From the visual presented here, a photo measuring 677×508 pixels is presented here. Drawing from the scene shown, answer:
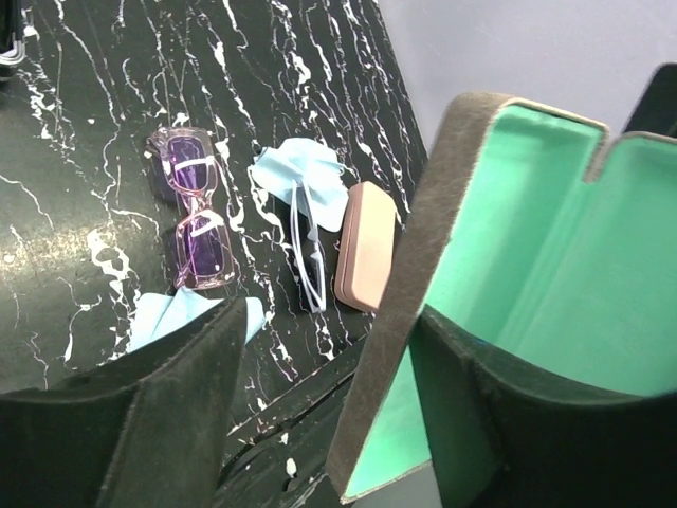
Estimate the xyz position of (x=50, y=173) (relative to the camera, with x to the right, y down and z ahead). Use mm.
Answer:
(-208, -63, 304)

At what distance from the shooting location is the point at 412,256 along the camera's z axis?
4.85 inches

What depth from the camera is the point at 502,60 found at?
25.41 inches

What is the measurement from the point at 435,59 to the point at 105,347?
0.668m

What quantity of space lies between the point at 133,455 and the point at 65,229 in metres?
0.295

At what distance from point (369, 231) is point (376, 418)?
0.390m

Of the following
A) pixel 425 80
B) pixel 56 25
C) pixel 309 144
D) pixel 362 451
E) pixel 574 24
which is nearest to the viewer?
pixel 362 451

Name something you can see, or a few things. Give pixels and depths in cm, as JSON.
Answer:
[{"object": "purple sunglasses", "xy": [196, 217], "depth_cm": 38.0}]

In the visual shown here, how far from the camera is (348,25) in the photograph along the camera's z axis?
63.3cm

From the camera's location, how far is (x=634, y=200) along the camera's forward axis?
0.130 m

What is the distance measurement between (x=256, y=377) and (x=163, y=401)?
1.103ft

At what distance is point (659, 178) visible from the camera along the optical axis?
4.92 inches

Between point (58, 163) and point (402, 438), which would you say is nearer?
point (402, 438)

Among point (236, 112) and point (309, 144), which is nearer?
point (236, 112)

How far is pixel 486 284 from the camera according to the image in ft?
0.513

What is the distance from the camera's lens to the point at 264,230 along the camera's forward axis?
440 millimetres

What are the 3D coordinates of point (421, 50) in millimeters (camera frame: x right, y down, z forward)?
(158, -360, 716)

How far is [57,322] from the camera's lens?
0.290 metres
